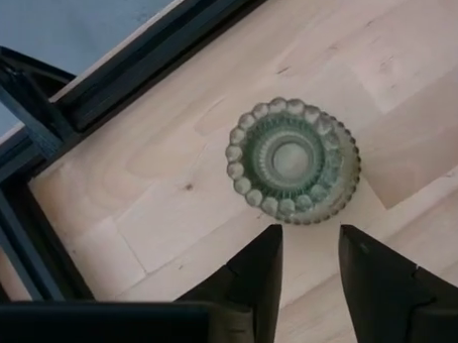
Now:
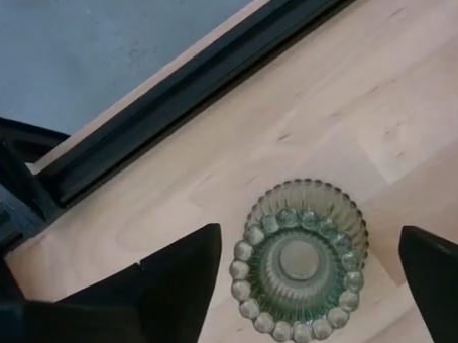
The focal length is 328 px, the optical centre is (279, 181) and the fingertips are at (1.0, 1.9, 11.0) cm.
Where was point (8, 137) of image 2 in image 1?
[26, 70]
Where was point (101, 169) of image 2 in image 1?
[113, 100]
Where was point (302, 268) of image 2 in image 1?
[294, 168]
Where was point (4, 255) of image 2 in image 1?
[27, 181]
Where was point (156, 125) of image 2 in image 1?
[160, 59]
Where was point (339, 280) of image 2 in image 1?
[321, 167]
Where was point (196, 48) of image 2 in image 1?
out of view
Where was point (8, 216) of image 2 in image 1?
[31, 141]
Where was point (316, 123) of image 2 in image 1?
[314, 56]
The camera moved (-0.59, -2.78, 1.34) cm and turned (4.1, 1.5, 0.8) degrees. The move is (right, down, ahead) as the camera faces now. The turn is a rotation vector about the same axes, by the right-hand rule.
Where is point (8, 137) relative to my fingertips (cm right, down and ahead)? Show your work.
Same point in image 1: (26, 70)
Lens distortion: small
Without the rotation = (26, 70) rotated by (-4.1, -1.5, -0.8) degrees = (16, 97)
Parallax in y = 97 - 137 = -40 px
Pixels from centre = 97 - 181 = -84 px
Depth = (focal length * move down - pixels from centre * move ahead) / parallax = (328 * (-2.78) - (-84) * 1.34) / (-40) = (-911.84 - (-112.56)) / (-40) = -799.28 / (-40) = 20.0 cm
Right of the camera ~ -16.8 cm
Down from the camera ~ -2.7 cm
Offset = (right, down, depth) - fingertips = (-16.8, -2.7, 20.0) - (1.0, 1.9, 11.0) = (-17.8, -4.6, 9.0) cm
If I closed now, would that point be between the fingertips? no
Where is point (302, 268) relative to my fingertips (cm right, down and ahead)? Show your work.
Same point in image 1: (294, 168)
Lens distortion: small
Without the rotation = (294, 168) rotated by (-4.1, -1.5, -0.8) degrees = (285, 191)
Parallax in y = 191 - 268 = -77 px
Pixels from centre = 191 - 181 = 10 px
Depth = (focal length * move down - pixels from centre * move ahead) / parallax = (328 * (-2.78) - 10 * 1.34) / (-77) = (-911.84 - 13.4) / (-77) = -925.24 / (-77) = 12.0 cm
Right of the camera = (x - centre x) * depth / focal length = (302 - 279) * 12.0 / 328 = 0.8 cm
Down from the camera = (y - centre y) * depth / focal length = (268 - 181) * 12.0 / 328 = 3.2 cm
Offset = (right, down, depth) - fingertips = (0.8, 3.2, 12.0) - (1.0, 1.9, 11.0) = (-0.2, 1.3, 1.0) cm
If I closed now, would that point be between the fingertips? maybe
